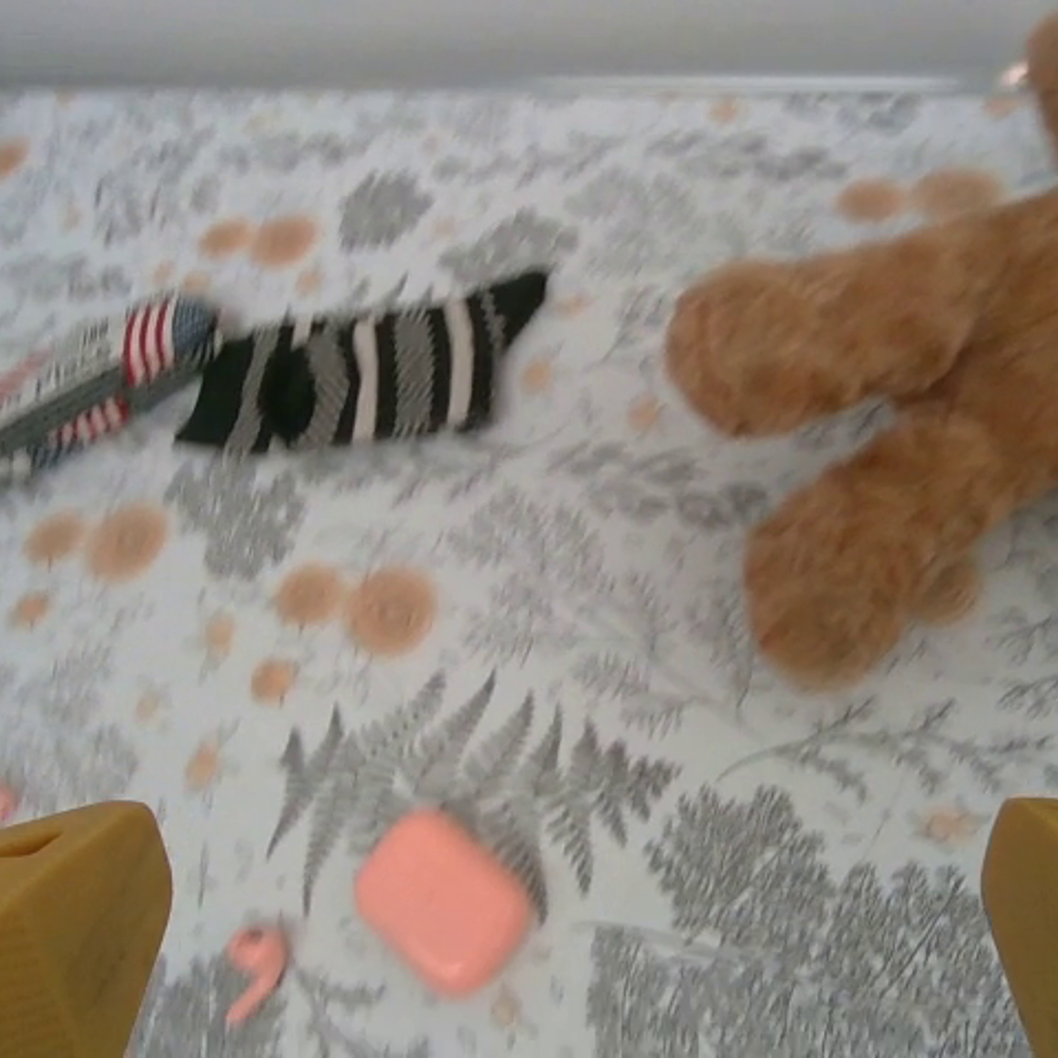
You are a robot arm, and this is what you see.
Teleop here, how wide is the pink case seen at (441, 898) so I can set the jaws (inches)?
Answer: approx. 2.3 in
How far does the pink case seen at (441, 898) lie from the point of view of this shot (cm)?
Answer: approx. 29.2 cm
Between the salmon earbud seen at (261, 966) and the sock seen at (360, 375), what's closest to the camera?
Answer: the salmon earbud
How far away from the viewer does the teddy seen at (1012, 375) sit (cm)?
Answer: approx. 29.3 cm
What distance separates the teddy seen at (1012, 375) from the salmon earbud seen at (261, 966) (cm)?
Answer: approx. 33.0 cm
